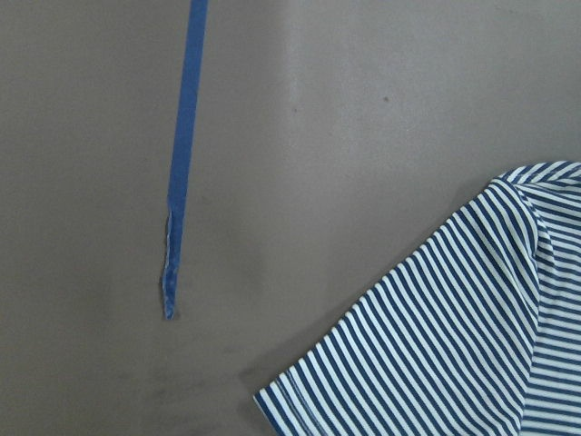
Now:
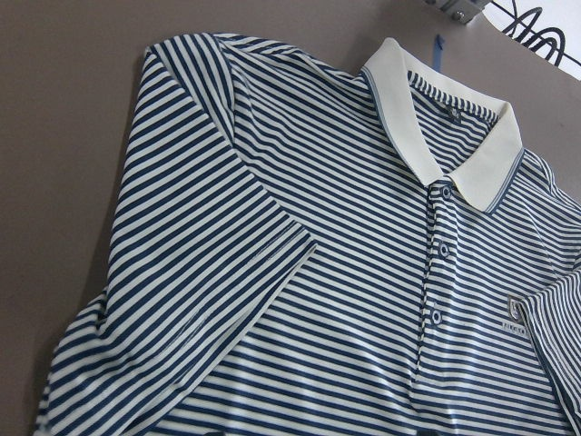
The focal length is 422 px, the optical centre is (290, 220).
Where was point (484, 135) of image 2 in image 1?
out of view
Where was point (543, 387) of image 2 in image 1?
out of view
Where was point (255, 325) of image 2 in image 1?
out of view
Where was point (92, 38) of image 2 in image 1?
[409, 216]
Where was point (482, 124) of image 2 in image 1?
out of view
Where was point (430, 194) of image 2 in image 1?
out of view
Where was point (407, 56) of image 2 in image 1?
out of view
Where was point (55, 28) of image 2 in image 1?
[381, 216]
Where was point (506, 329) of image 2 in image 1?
out of view
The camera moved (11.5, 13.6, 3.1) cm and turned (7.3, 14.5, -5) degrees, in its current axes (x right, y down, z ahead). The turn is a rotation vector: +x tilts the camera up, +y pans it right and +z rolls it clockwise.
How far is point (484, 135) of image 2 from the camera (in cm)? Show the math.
In image 1: out of view, so can't triangulate
Depth ≈ 37.0 cm
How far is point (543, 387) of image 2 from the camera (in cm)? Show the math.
In image 1: out of view, so can't triangulate
Depth ≈ 33.7 cm
